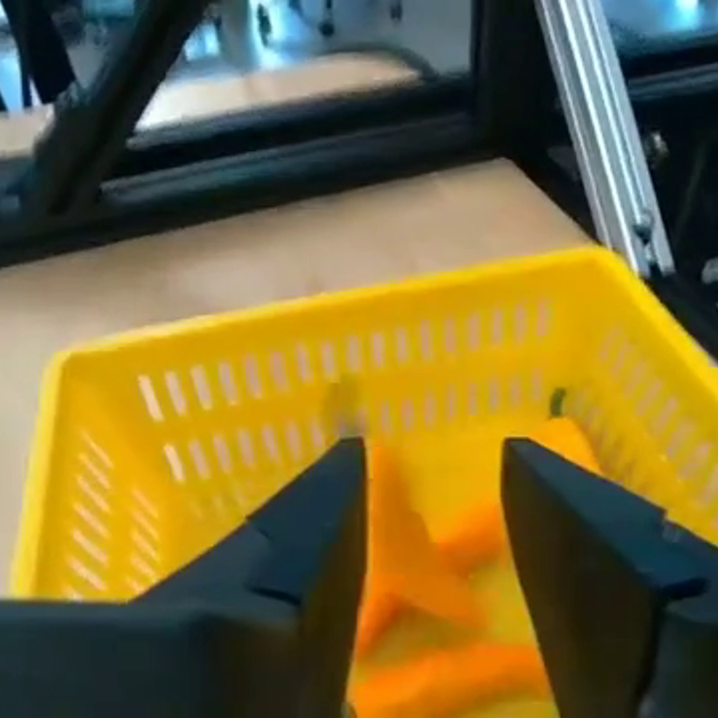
Tool tip up/down in camera frame to the orange pepper at x=455, y=679:
down
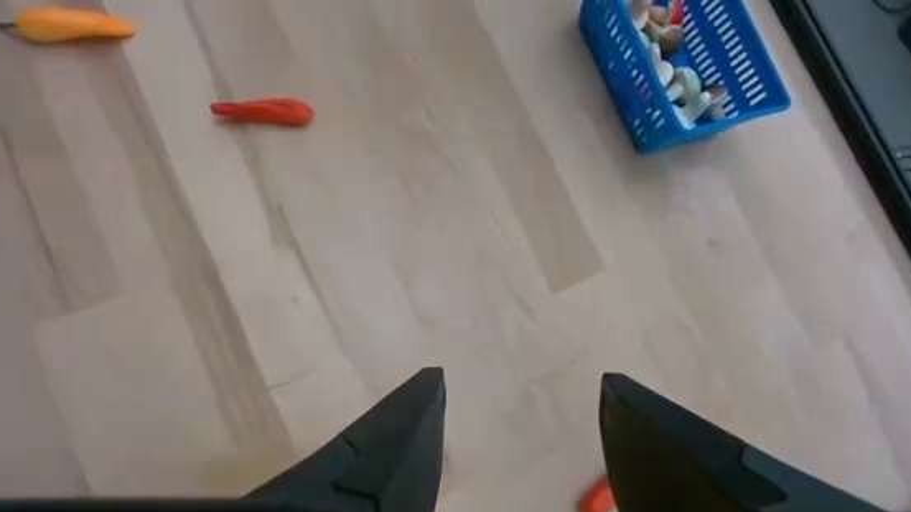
Tool tip up/down in camera frame to the red pepper at x=285, y=112:
up
